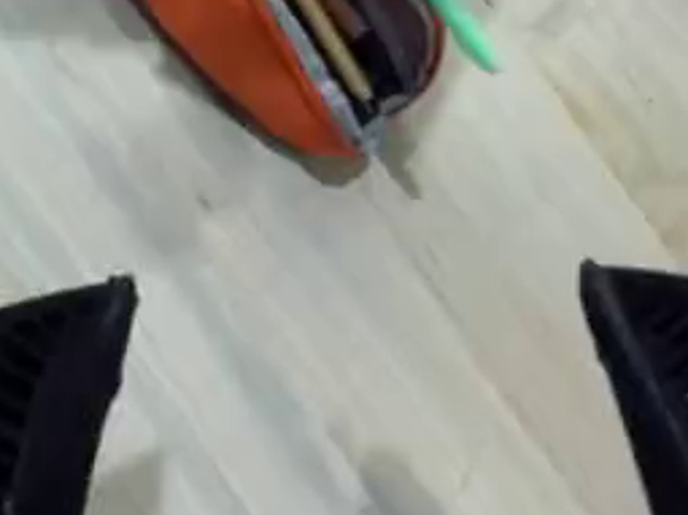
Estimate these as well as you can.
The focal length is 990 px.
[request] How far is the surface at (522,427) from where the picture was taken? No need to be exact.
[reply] 0.54 metres
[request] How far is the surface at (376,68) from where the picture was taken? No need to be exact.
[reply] 0.53 metres
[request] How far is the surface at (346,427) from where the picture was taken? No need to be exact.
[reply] 0.52 metres
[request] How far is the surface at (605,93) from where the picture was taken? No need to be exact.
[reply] 0.59 metres
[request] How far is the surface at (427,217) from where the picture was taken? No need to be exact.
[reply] 0.55 metres
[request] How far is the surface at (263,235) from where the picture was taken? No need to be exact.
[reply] 0.53 metres
